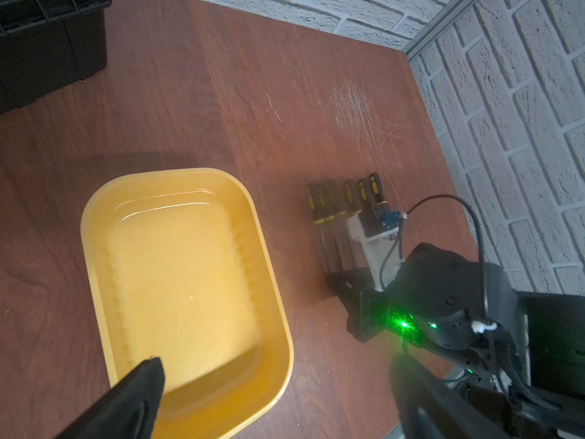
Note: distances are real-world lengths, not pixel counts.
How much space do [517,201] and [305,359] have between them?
2.122ft

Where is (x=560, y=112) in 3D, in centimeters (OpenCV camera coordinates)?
(56.6, -21.2, 56.3)

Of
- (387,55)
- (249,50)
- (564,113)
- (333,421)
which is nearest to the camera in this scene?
(333,421)

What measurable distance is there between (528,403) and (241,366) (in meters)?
0.261

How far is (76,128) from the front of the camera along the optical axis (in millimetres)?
276

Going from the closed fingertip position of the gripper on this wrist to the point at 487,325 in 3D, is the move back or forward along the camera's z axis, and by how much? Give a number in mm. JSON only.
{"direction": "forward", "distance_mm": 83}

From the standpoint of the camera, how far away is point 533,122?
0.595m

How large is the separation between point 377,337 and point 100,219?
42.1 centimetres

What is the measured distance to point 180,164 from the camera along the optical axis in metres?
0.326

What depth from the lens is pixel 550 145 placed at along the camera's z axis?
58.1 centimetres

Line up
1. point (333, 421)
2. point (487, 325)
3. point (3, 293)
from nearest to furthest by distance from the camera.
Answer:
point (487, 325) < point (3, 293) < point (333, 421)

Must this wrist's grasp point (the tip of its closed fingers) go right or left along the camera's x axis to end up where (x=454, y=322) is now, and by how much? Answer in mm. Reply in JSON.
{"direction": "right", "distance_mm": 125}

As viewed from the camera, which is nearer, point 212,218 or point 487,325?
point 487,325

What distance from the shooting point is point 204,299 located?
295 mm

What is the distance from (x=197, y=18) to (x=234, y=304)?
0.432 m

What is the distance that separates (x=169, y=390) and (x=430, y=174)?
0.674 metres

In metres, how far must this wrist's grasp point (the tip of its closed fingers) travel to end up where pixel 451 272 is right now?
0.164

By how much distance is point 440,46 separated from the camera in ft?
2.335

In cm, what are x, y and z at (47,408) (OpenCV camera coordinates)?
(-22.6, 16.2, 20.8)

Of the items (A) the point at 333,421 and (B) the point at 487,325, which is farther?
(A) the point at 333,421

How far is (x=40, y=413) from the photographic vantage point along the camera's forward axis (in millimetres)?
204

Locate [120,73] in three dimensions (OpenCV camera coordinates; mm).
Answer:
(-229, -181, 319)

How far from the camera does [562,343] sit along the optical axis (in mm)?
184

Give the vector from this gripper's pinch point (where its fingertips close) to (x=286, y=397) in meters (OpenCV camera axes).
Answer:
(-0.003, 0.166, 0.224)

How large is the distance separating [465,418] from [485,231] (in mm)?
791

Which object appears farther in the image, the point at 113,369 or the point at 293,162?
the point at 293,162

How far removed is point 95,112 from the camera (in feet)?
0.956
